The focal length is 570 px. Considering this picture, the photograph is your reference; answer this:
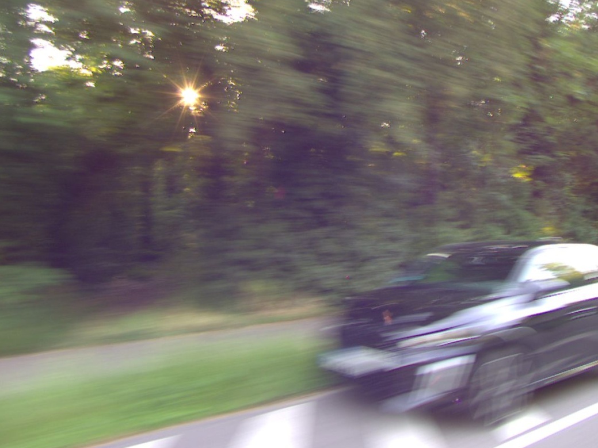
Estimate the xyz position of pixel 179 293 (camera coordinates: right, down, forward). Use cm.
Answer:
(-241, 135, 1159)

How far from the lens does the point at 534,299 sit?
5.01 m

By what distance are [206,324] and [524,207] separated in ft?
41.6

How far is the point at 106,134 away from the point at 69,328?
900 centimetres

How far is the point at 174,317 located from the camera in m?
9.53

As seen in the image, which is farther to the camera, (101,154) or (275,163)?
(101,154)

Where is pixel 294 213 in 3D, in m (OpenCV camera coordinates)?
(-0.09, -0.23, 12.15)

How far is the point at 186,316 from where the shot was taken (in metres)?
10.3

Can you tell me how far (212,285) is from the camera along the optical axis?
37.9 feet

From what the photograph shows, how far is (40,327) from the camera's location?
8.61 metres

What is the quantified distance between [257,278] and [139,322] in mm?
3554

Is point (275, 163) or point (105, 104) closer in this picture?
point (275, 163)

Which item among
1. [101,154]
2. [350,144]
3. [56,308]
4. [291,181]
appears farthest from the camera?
[101,154]

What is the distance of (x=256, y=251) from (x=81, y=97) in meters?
10.9

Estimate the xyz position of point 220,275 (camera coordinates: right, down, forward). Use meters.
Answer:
(-1.54, 0.98, 11.24)

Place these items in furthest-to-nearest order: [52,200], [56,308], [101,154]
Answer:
[101,154], [52,200], [56,308]

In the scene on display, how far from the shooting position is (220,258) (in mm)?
11868

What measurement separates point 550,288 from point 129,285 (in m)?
14.8

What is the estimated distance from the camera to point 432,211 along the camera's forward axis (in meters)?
15.3

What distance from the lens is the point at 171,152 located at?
64.4 ft

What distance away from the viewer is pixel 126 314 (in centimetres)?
1105

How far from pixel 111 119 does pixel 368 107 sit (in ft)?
32.8
